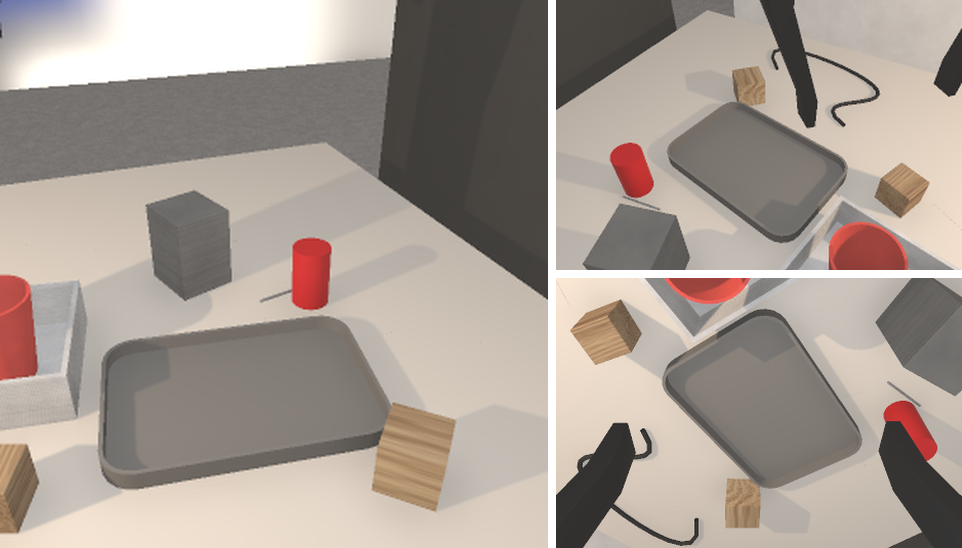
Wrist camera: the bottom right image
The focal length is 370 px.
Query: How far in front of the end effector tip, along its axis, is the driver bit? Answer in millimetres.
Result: 280 mm.
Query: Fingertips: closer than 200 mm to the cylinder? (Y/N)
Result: N
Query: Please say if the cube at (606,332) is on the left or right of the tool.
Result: Left!
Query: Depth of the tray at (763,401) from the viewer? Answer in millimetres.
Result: It's 467 mm away.
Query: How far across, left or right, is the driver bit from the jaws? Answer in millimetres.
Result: Should be 183 mm right.
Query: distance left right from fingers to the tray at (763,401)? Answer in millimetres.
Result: 8 mm right, roughly.
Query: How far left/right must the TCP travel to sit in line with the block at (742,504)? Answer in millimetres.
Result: Close to 22 mm left.
